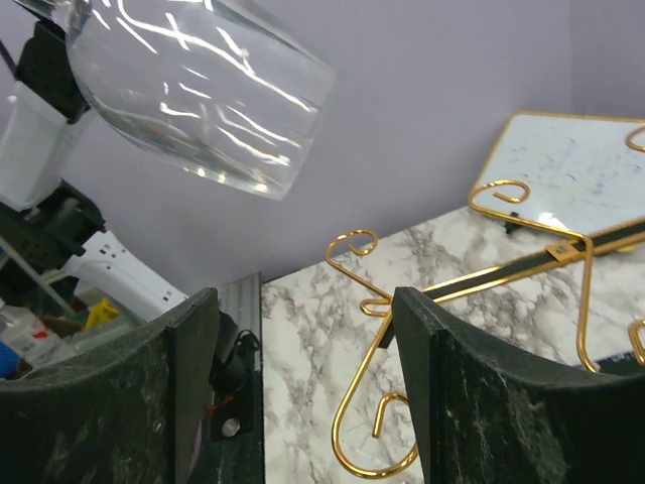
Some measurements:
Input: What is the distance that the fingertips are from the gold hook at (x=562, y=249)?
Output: 0.227 m.
